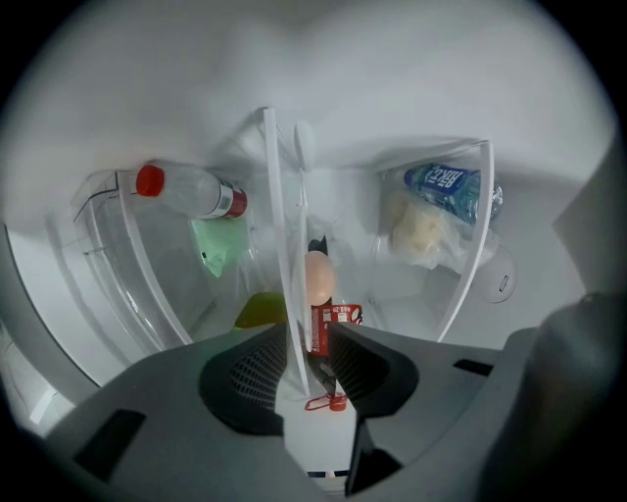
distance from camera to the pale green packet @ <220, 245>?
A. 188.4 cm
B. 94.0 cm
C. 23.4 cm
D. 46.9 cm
C. 23.4 cm

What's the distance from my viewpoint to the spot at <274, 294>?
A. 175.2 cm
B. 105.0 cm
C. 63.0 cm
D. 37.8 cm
D. 37.8 cm

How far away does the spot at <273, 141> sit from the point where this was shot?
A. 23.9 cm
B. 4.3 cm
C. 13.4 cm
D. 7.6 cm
D. 7.6 cm

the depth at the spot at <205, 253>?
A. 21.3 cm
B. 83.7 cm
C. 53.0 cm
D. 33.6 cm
A. 21.3 cm

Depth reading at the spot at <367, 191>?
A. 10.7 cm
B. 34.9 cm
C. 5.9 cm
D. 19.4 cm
B. 34.9 cm

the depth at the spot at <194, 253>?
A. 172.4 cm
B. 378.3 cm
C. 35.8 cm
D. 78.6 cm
C. 35.8 cm

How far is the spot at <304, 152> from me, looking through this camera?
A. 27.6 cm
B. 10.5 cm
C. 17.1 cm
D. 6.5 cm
C. 17.1 cm

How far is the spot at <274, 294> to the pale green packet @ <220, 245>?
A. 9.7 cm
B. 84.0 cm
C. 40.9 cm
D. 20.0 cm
D. 20.0 cm

